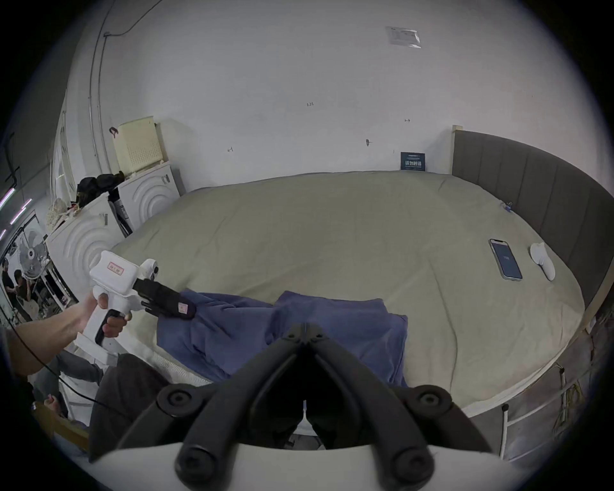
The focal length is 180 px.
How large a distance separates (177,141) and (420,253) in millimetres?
1864

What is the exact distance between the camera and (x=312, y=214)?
22.41 inches

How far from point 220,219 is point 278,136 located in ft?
2.489

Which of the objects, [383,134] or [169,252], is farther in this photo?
[383,134]

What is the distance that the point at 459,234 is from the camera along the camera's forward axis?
378 mm

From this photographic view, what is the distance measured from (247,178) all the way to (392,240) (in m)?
1.199

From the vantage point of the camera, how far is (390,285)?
1.004ft

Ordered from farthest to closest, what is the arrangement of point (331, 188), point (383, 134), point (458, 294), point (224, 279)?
point (383, 134)
point (331, 188)
point (224, 279)
point (458, 294)

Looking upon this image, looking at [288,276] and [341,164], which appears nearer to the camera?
[288,276]

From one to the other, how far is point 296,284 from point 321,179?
0.745 metres

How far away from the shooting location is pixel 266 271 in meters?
0.378

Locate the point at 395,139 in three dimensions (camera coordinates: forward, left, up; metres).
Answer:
(0.931, -0.557, 0.673)

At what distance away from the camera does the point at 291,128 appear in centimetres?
101.8

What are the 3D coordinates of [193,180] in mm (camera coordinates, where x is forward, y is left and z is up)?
(1357, 1017, 590)

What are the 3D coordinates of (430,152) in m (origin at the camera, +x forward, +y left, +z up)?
(0.909, -0.809, 0.611)

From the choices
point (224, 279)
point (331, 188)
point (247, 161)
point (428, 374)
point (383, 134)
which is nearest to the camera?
point (428, 374)

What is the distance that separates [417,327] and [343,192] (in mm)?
591

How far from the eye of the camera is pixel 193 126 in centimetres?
107.0

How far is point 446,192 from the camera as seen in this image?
60.2 centimetres

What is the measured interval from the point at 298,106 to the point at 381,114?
0.518m

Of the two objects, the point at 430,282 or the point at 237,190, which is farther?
the point at 237,190

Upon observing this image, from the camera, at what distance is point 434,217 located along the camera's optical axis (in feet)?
1.523

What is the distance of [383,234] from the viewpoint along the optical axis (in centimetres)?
43.3
